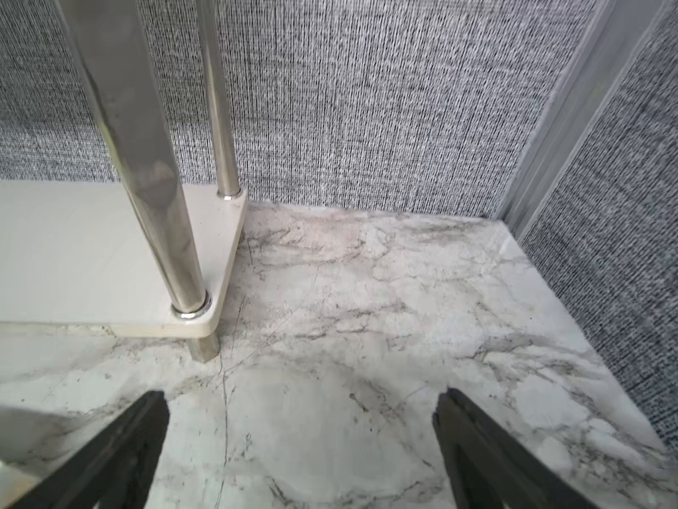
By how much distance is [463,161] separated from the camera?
1.497 ft

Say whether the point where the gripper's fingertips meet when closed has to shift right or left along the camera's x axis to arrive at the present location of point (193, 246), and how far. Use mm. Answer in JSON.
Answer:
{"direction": "left", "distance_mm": 89}

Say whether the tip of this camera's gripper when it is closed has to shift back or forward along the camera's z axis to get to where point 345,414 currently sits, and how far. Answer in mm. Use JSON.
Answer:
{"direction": "forward", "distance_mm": 140}

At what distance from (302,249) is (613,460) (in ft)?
1.043

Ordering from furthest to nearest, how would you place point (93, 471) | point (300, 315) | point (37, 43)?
1. point (37, 43)
2. point (300, 315)
3. point (93, 471)

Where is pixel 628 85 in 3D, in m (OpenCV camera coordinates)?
(0.313, -0.173, 0.355)

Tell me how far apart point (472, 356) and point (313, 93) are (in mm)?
355

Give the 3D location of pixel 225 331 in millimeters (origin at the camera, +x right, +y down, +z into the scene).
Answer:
(-115, 71, 272)

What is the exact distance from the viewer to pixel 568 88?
39.4 cm

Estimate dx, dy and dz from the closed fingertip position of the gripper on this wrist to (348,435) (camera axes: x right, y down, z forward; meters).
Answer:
(0.018, 0.081, 0.129)

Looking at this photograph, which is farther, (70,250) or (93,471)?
(70,250)

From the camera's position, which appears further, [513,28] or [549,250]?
[549,250]

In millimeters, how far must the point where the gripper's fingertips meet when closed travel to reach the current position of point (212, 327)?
144

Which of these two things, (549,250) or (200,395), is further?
(549,250)

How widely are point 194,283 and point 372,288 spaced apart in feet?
0.664

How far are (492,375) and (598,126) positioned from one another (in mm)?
315

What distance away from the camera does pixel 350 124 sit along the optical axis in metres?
0.418

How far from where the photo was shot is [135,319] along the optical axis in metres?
0.195

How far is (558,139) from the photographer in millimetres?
417

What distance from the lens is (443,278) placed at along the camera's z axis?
365mm

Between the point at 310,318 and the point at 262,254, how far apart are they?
0.365 feet

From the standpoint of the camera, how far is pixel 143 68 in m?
0.118

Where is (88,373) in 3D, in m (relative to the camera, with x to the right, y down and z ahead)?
(-0.220, 0.098, 0.224)

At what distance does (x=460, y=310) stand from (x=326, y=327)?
149 mm

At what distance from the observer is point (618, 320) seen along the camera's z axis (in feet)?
1.156

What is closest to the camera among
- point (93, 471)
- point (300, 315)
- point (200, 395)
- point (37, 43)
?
point (93, 471)

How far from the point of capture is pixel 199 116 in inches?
15.73
